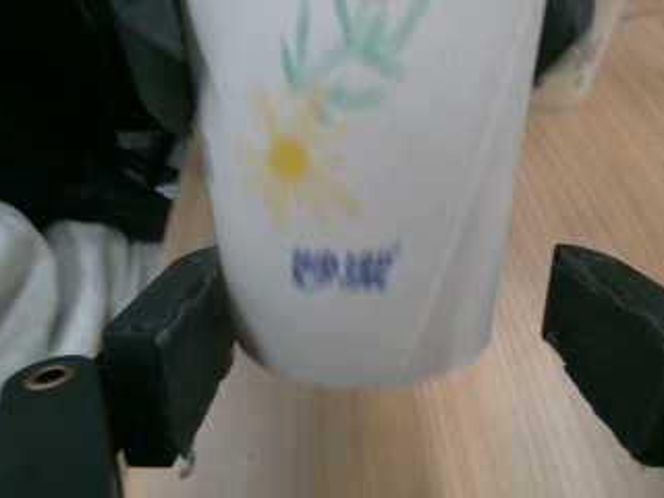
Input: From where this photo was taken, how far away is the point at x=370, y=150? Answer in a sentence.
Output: From where the picture was taken, the point at x=370, y=150 is about 7.3 cm away.
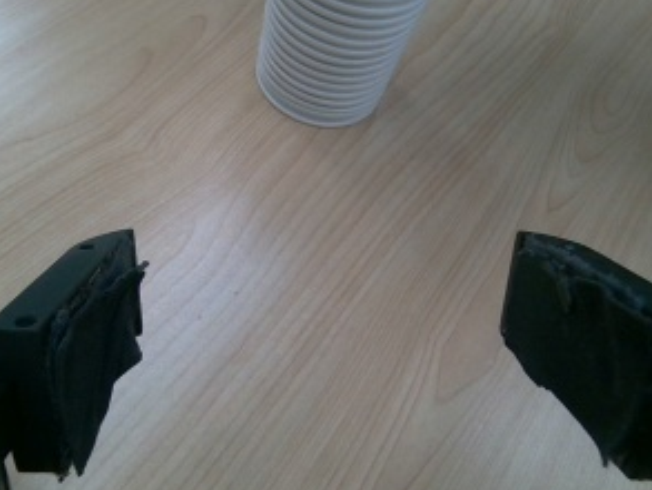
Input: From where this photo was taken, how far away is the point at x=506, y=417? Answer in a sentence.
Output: From where the picture was taken, the point at x=506, y=417 is about 21.2 cm away.
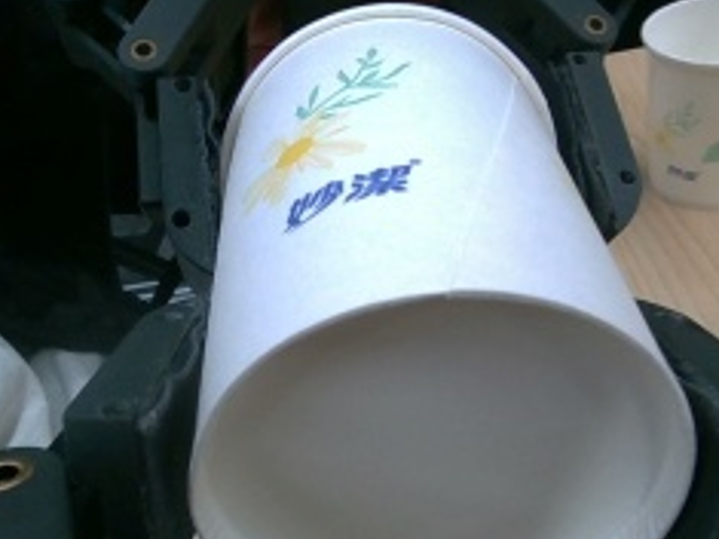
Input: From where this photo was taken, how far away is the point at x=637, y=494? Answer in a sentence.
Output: From where the picture was taken, the point at x=637, y=494 is about 7.1 cm away.
